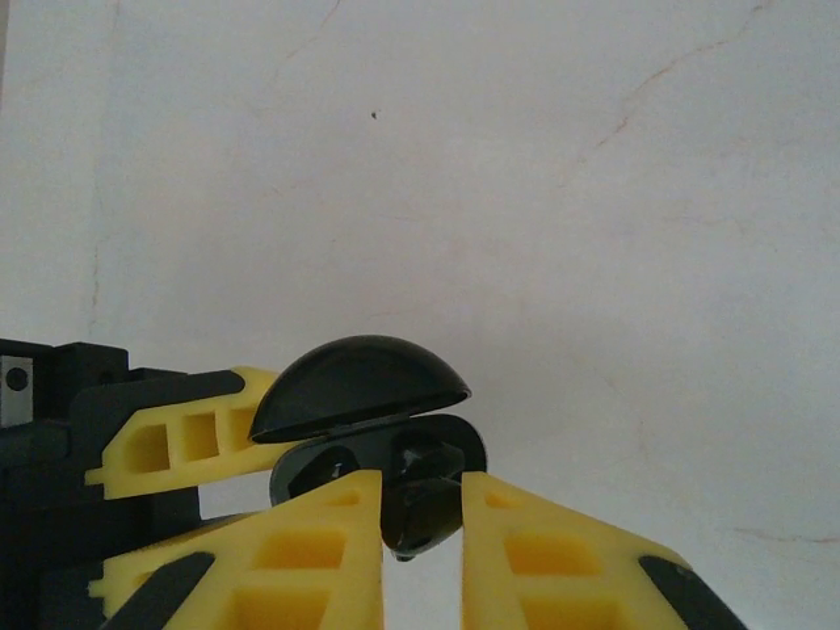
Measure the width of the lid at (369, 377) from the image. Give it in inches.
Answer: Roughly 0.7 in.
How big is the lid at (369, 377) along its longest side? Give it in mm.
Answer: I make the lid at (369, 377) about 39 mm.
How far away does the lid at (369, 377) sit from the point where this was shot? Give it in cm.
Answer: 10.2 cm from the camera.
